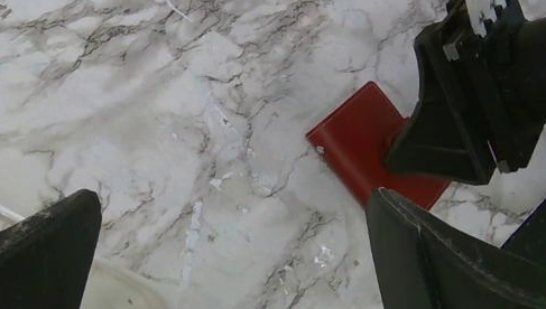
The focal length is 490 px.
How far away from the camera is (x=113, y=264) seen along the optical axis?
0.294 meters

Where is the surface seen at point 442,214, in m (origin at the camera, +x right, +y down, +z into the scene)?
(0.137, 0.048, 0.398)

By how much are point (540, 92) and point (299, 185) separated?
0.168 metres

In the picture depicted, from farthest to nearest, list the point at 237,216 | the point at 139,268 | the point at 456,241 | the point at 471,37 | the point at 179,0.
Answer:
the point at 179,0 > the point at 237,216 > the point at 139,268 > the point at 471,37 > the point at 456,241

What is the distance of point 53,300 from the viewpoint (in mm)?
112

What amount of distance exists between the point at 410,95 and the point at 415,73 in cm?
2.3

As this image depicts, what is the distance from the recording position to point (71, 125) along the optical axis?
312 millimetres

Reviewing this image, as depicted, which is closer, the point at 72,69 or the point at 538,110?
the point at 538,110

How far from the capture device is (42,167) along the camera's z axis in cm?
29.9

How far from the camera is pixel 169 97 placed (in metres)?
0.341

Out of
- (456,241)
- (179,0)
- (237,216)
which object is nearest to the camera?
(456,241)

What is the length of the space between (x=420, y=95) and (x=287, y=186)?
116 mm

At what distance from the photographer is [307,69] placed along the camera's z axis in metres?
0.388

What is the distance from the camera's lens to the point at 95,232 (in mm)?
143

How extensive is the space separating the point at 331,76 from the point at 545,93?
0.565 feet

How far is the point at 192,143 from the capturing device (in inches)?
13.31

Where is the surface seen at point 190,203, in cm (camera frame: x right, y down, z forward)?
(-5.6, 3.3, 32.7)

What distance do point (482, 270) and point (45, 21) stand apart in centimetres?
32.6

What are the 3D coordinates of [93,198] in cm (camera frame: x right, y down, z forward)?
(-5.3, 1.3, 14.3)

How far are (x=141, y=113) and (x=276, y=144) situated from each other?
9.9 cm

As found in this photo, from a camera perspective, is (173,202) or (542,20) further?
(173,202)

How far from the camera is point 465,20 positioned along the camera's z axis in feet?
0.872
